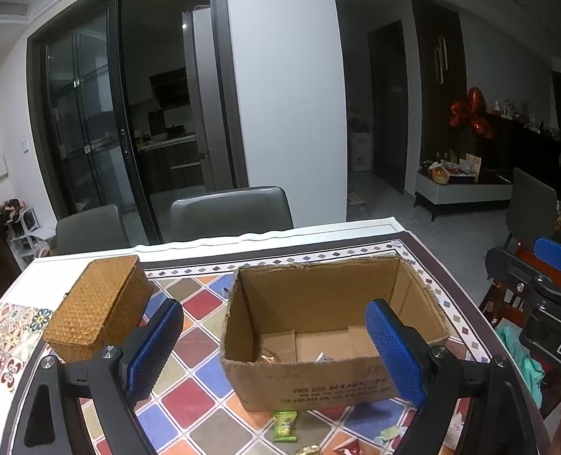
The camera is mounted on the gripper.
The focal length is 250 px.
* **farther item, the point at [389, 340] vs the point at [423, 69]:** the point at [423, 69]
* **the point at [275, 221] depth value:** 0.73 meters
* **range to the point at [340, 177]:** 1.45 meters
